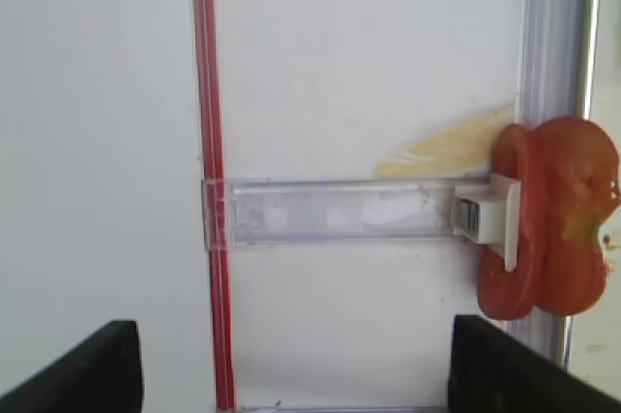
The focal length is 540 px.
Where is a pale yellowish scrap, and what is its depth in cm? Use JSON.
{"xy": [439, 161], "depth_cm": 28.6}
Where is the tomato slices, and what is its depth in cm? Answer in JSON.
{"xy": [549, 247], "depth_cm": 25.3}
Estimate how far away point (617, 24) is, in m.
0.268
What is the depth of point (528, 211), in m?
0.242
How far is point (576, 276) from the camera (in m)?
0.244
